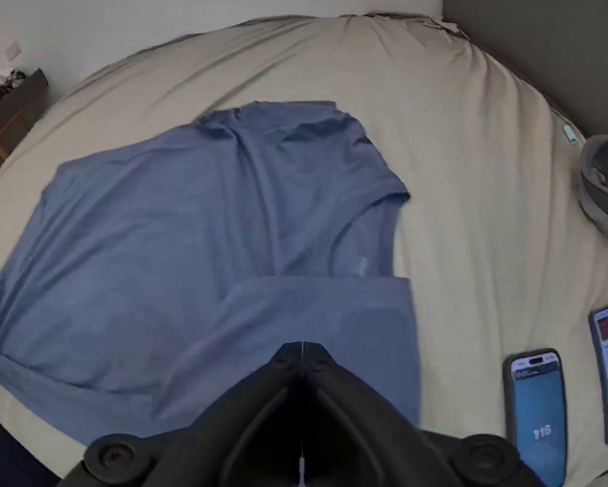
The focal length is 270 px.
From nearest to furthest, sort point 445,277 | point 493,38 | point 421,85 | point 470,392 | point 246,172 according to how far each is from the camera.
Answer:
point 470,392 → point 445,277 → point 246,172 → point 421,85 → point 493,38

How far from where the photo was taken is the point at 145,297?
0.821ft

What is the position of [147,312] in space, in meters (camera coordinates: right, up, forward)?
(-0.160, -0.071, 0.241)

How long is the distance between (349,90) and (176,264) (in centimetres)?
41.5

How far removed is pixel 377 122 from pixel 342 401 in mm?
395

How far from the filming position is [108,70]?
0.907 metres

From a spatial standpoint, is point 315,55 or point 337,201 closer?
point 337,201

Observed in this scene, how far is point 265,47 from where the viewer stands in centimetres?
66.0

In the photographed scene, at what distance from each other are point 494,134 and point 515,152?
4.9 cm

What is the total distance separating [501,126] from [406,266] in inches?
13.92

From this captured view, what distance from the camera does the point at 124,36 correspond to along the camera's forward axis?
891 mm

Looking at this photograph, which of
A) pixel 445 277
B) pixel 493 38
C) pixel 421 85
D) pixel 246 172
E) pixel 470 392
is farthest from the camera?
pixel 493 38

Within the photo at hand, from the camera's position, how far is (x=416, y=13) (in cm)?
84.0

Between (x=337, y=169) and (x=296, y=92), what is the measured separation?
0.782ft

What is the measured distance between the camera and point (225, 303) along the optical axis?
0.240 m

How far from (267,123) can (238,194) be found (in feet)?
0.448

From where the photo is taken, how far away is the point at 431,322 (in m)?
0.214

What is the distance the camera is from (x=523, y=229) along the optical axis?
0.820 feet

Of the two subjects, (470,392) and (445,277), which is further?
(445,277)

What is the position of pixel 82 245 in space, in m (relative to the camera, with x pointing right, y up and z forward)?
(-0.318, -0.006, 0.301)

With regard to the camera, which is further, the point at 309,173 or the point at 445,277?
the point at 309,173

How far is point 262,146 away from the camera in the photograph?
0.358 metres

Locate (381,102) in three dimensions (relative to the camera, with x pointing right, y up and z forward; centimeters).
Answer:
(13.4, 24.0, 40.9)
